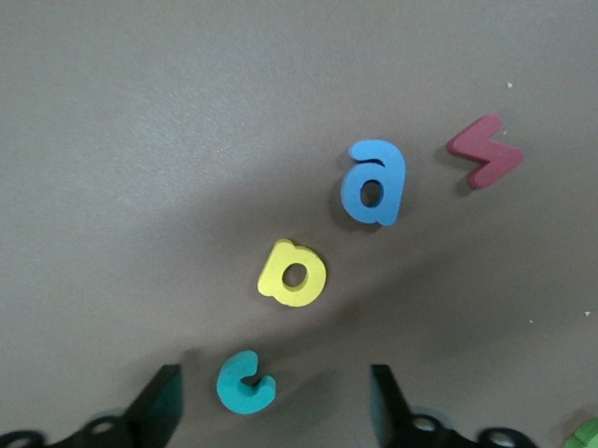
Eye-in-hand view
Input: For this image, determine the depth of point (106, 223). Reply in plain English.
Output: The photo places point (106, 223) at a depth of 15.8 cm.
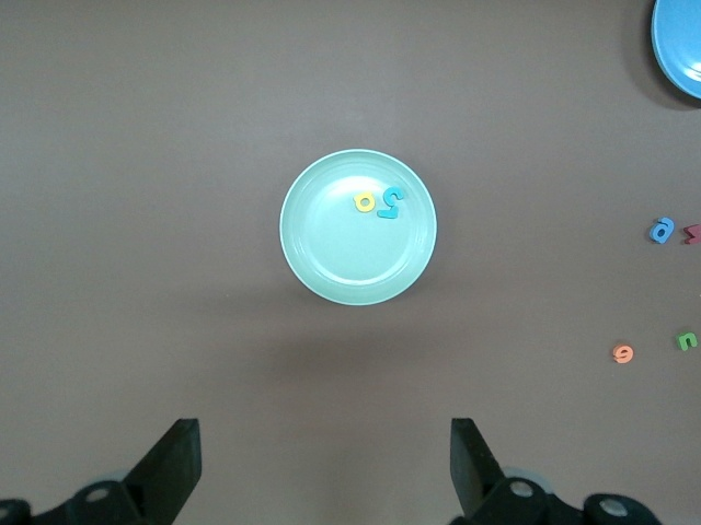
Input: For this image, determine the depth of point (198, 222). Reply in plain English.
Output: The photo places point (198, 222) at a depth of 55.0 cm.
